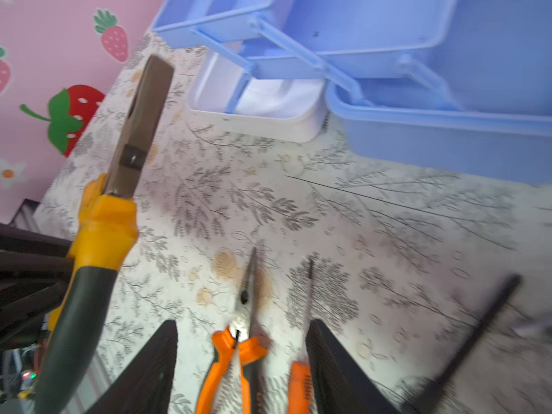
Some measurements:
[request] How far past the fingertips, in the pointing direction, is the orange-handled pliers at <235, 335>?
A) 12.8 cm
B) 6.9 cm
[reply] B)
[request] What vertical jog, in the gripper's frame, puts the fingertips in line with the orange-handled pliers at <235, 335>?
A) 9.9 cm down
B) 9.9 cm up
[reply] A)
